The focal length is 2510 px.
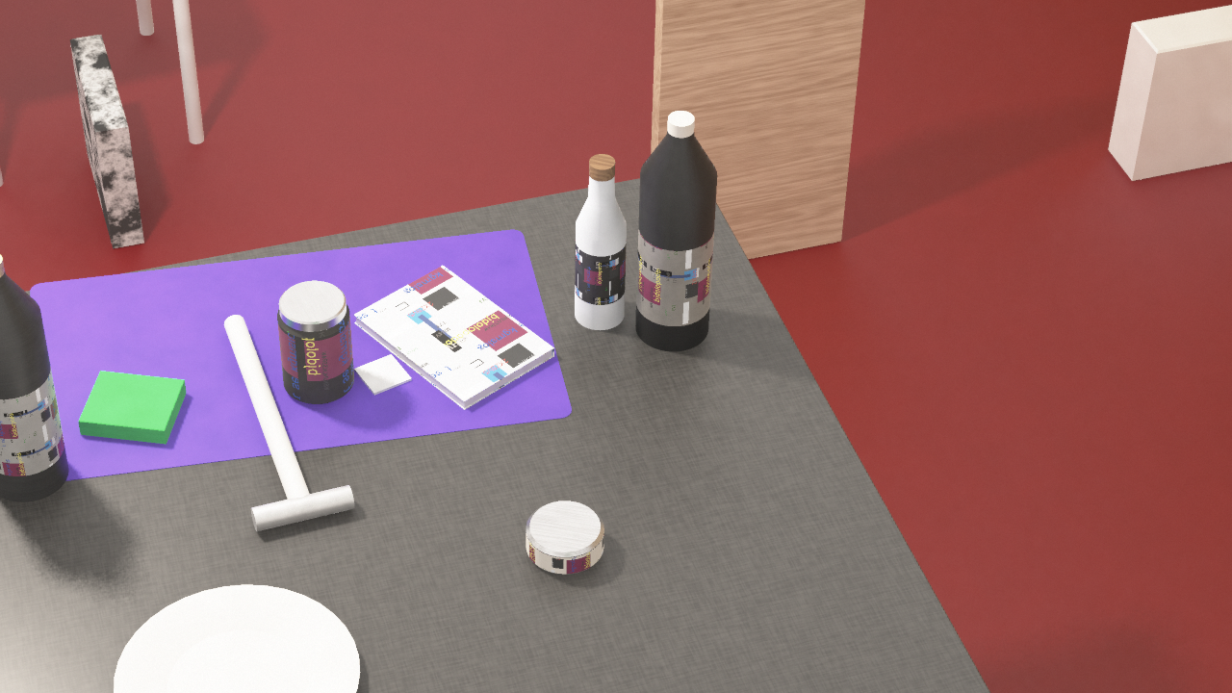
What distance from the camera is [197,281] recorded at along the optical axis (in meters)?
3.061

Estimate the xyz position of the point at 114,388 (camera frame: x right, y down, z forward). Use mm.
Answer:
(-577, 48, 2883)

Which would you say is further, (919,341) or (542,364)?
(919,341)

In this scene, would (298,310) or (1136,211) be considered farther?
(1136,211)

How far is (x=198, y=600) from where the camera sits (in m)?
2.652

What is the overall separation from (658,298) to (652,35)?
216.3 cm

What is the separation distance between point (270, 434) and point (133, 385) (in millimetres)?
185

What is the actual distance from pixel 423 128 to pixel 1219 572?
1.734 m

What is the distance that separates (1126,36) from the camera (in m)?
5.048

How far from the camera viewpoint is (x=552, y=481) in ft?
9.238

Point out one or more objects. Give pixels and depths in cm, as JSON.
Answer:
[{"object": "box", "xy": [132, 407], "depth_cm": 286.0}, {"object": "hammer", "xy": [279, 446], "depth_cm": 281.3}]

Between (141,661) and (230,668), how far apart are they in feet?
0.302

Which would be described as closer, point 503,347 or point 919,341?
point 503,347

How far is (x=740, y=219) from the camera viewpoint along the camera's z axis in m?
4.428

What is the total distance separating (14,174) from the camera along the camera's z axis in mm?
4646

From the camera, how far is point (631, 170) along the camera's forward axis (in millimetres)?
4688

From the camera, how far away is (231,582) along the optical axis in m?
2.692

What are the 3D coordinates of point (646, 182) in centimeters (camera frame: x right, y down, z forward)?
(3.4, -18.6, 284.3)
